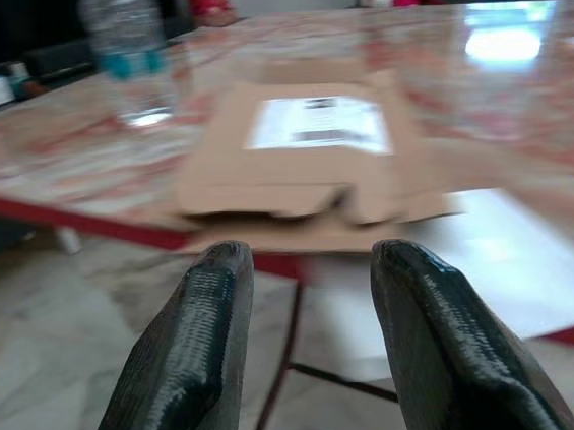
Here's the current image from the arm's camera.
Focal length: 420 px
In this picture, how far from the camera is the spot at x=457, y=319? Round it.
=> It's 7 centimeters away.
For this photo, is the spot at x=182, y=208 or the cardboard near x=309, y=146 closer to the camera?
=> The spot at x=182, y=208 is the nearer one.
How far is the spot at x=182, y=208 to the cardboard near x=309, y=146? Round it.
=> Looks like 10 centimeters.
